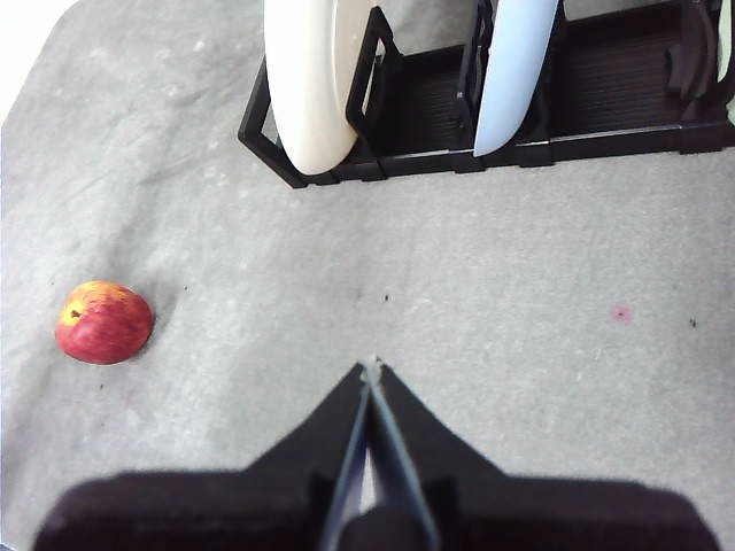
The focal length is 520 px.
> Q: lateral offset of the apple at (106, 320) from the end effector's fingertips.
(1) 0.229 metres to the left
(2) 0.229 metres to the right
1
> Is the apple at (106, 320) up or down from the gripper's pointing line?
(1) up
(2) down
2
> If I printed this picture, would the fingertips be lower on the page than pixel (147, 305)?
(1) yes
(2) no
1
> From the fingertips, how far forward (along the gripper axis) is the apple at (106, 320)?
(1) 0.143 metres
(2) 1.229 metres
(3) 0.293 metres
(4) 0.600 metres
3
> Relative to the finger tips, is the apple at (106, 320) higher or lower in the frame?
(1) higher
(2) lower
1
